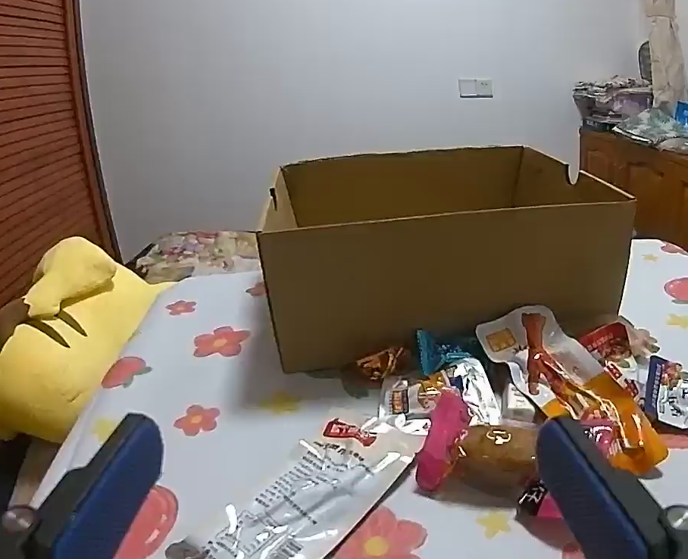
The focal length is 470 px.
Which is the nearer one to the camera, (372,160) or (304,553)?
(304,553)

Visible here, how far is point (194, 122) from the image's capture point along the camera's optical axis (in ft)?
6.908

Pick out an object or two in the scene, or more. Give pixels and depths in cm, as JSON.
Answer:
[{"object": "open cardboard box", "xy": [447, 277], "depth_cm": 34.5}, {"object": "long silver packet", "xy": [295, 512], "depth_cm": 23.2}, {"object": "yellow plush pillow", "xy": [53, 338], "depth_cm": 56.7}]

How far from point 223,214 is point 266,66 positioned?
77.9 centimetres

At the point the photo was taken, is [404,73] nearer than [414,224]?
No

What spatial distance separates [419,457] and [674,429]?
0.632 ft

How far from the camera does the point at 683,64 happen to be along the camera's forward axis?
162.6cm

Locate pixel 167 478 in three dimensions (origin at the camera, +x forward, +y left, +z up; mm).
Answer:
(278, 119, -134)

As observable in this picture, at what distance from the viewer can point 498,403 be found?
32.0 cm

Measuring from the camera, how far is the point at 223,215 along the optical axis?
2.317 m

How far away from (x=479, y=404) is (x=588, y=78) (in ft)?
7.952

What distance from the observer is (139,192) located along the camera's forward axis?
7.317 ft

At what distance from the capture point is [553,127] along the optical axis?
218.7 cm

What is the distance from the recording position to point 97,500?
0.072 meters

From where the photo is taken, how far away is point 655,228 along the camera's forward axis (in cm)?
166.7

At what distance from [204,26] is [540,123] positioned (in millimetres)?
1746

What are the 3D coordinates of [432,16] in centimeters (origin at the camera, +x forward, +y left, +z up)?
(194.4, -41.6, 125.9)

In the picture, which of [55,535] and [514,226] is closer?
[55,535]
